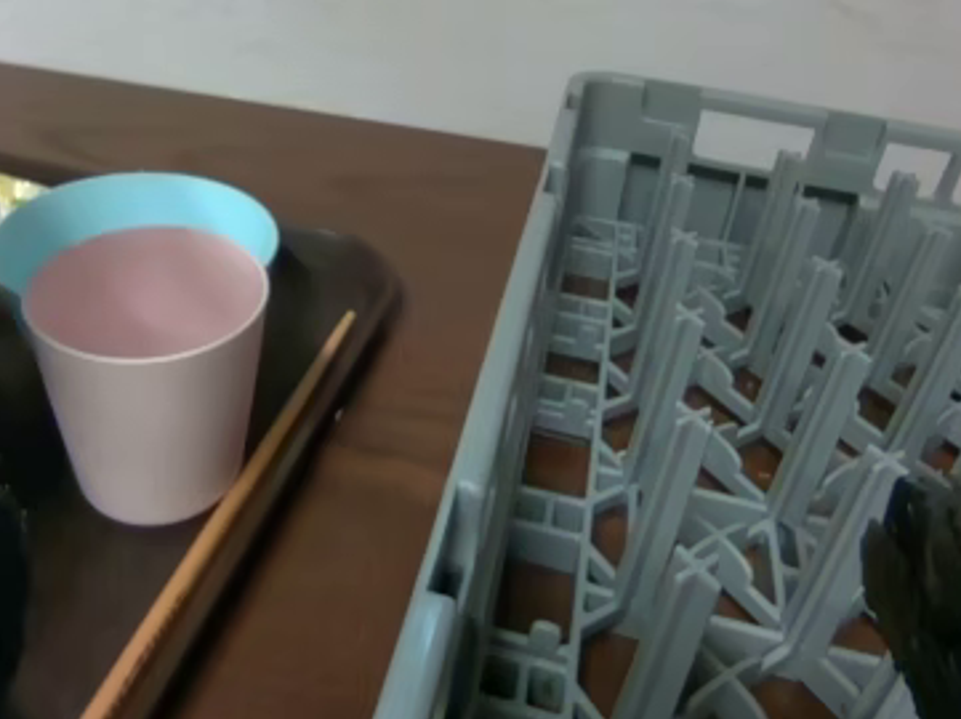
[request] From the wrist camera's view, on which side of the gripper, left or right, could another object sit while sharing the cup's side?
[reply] left
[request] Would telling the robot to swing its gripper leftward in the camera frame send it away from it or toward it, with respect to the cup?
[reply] toward it
